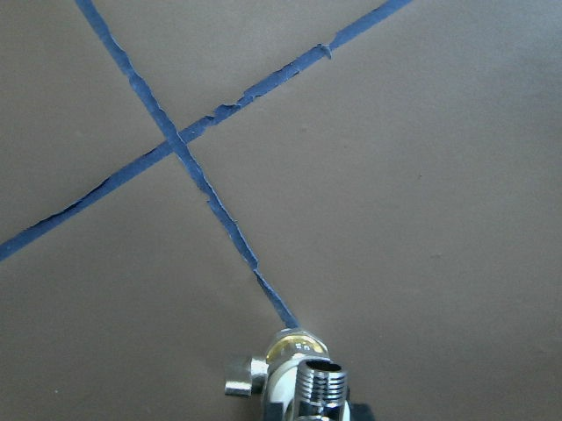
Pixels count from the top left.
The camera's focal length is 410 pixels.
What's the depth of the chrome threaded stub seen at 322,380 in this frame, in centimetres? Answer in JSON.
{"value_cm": 14.3}

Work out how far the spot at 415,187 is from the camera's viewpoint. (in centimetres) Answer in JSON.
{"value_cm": 28.4}

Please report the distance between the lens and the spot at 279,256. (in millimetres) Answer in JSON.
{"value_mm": 279}

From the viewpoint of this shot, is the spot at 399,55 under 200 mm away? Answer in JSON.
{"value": false}

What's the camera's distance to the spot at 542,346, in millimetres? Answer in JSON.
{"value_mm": 272}

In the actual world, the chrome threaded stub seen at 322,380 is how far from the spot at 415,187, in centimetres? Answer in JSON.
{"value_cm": 17.9}

